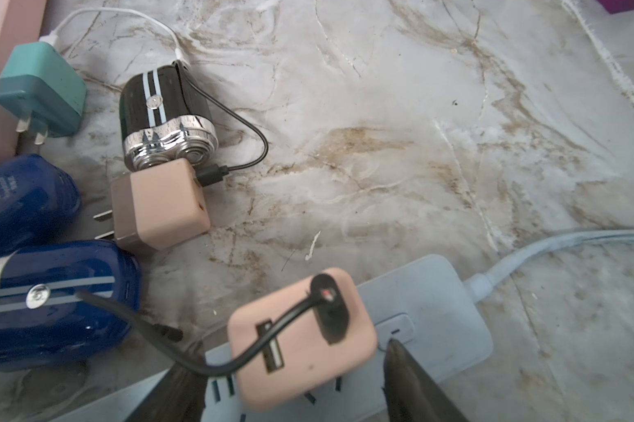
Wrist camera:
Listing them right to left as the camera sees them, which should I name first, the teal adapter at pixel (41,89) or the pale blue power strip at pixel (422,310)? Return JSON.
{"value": "the pale blue power strip"}
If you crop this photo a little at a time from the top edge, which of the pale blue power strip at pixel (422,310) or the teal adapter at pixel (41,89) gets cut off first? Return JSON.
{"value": "the teal adapter"}
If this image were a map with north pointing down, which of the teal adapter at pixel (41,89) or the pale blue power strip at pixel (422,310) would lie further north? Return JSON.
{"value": "the pale blue power strip"}
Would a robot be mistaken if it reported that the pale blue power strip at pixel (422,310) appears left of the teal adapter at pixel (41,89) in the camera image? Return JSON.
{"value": "yes"}
